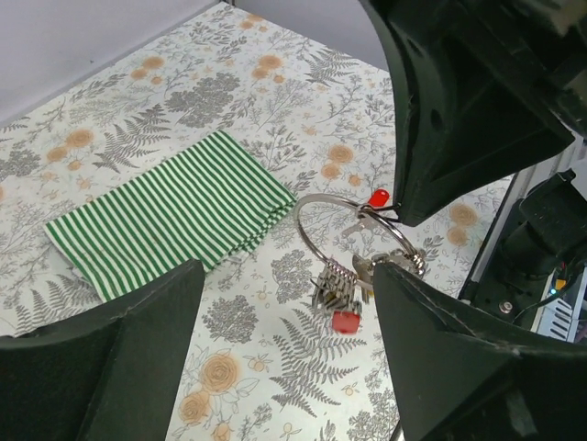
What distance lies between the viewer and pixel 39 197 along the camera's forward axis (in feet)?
1.615

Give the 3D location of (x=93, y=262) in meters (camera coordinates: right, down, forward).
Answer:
(-0.233, 0.042, 0.407)

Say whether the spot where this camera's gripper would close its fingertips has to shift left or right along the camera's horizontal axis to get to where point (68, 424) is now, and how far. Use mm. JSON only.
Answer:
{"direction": "left", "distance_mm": 38}

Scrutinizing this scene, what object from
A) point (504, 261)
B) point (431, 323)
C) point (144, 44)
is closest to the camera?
point (431, 323)

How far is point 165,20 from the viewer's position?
742mm

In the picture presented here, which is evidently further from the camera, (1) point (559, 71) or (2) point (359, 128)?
(2) point (359, 128)

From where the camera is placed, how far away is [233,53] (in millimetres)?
696

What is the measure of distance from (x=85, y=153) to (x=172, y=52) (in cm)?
28.3

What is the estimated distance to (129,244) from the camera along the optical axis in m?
0.446

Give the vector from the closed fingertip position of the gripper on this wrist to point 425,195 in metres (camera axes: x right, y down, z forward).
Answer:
(0.065, -0.033, 0.019)

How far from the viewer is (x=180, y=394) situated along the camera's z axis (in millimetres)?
369

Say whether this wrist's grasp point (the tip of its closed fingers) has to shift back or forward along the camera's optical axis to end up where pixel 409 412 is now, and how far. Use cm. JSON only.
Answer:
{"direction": "back", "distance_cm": 4.2}

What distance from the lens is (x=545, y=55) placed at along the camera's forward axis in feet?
0.336

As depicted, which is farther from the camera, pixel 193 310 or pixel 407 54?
pixel 193 310

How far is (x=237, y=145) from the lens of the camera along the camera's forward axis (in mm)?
532

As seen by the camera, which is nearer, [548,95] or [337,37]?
[548,95]

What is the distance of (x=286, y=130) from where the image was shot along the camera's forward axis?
1.922ft

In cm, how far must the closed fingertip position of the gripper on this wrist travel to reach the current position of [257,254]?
31.6

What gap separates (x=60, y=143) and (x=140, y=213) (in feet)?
0.685

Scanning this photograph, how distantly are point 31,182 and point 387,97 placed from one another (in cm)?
58.9

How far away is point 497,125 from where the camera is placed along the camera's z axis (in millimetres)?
141

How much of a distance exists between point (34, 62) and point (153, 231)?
1.284ft

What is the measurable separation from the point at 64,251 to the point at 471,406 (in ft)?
1.502

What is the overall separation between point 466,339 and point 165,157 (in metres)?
0.540

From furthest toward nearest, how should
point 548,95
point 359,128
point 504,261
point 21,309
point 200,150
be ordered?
point 359,128 > point 200,150 > point 504,261 > point 21,309 > point 548,95

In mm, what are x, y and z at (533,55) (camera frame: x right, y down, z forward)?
(67, -48, 99)

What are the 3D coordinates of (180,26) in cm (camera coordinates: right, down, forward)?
(-24.4, -42.0, 74.5)
